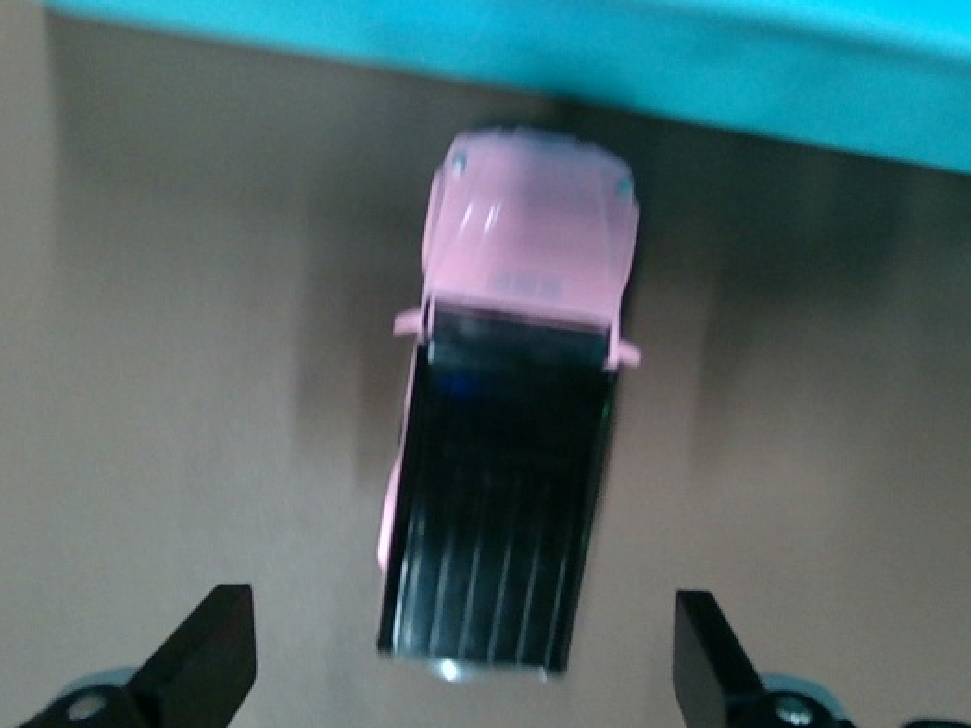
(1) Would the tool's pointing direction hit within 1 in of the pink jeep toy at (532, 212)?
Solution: no
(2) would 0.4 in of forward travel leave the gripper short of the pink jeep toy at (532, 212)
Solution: yes
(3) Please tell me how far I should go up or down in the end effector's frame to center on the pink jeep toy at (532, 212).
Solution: 3.5 in up
